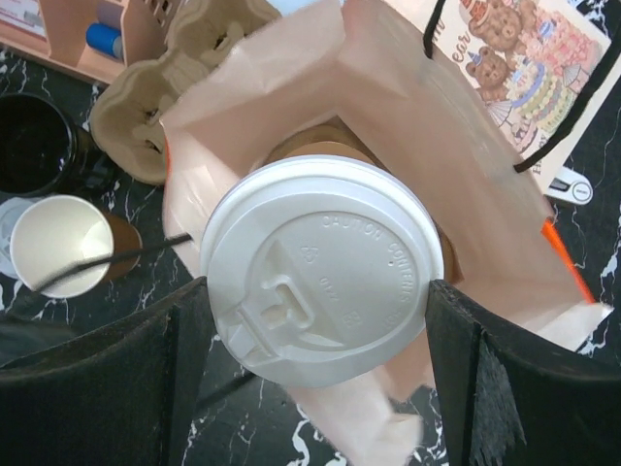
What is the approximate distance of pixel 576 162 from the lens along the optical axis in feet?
1.49

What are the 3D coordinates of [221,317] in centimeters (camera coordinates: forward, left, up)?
(14.6, 3.0, -2.9)

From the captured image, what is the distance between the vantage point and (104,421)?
0.254 ft

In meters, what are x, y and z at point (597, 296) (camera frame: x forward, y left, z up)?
(0.449, -0.324, -0.072)

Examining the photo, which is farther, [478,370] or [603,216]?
[603,216]

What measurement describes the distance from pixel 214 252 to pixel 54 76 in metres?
0.46

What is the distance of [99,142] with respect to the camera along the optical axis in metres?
0.42

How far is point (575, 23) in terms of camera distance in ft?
1.46

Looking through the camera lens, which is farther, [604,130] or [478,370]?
[604,130]

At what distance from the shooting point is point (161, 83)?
1.433 ft

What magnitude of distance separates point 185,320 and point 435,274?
81 mm

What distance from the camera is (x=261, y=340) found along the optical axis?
14.9 centimetres

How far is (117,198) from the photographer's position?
0.47 meters

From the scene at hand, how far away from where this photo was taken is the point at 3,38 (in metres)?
0.45

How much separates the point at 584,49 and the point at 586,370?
1.677 feet

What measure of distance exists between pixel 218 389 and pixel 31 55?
39.8cm

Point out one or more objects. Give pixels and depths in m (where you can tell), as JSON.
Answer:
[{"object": "takeout coffee", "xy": [323, 267], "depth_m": 0.140}, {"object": "pulp cup carrier", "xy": [173, 97]}, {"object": "black cup", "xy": [22, 146], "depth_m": 0.418}, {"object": "paper bag", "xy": [435, 126]}]

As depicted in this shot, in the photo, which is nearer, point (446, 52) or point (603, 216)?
point (446, 52)
